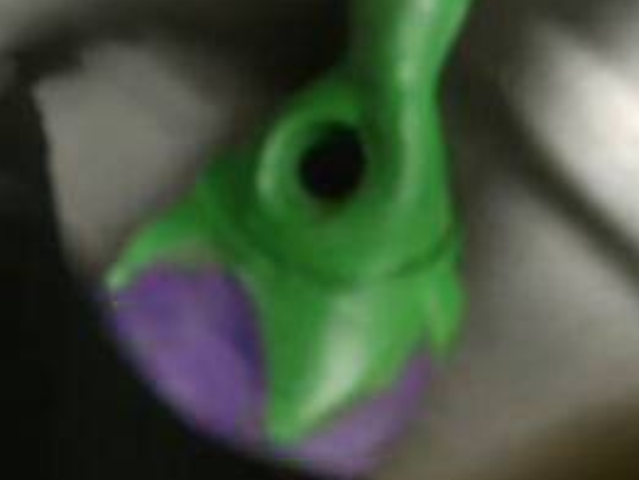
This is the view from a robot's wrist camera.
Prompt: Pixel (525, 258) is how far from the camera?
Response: Somewhere near 125 millimetres.

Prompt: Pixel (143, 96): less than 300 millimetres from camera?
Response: yes

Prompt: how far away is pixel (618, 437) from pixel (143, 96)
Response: Around 76 millimetres.

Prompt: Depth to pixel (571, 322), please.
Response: The depth is 128 millimetres.

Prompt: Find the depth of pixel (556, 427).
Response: Estimated at 137 millimetres.

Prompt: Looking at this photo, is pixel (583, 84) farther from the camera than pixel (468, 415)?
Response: no

